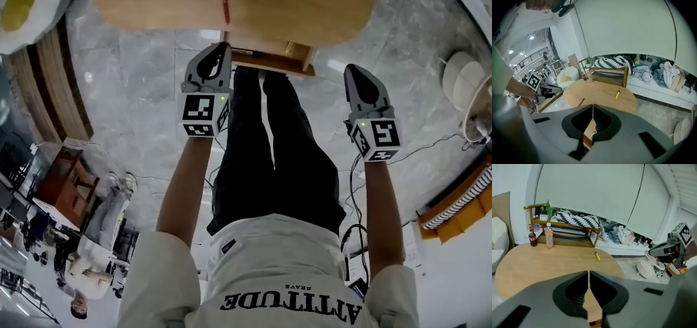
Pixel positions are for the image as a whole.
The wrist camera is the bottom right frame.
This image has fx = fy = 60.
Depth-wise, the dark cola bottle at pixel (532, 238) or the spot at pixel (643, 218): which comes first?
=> The dark cola bottle at pixel (532, 238)
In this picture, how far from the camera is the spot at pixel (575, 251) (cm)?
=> Approximately 55.4cm
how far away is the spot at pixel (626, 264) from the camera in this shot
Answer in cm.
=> Approximately 139.3cm
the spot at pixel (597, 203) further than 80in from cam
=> No
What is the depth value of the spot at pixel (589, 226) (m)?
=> Approximately 0.508m
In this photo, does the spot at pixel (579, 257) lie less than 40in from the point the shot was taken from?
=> Yes
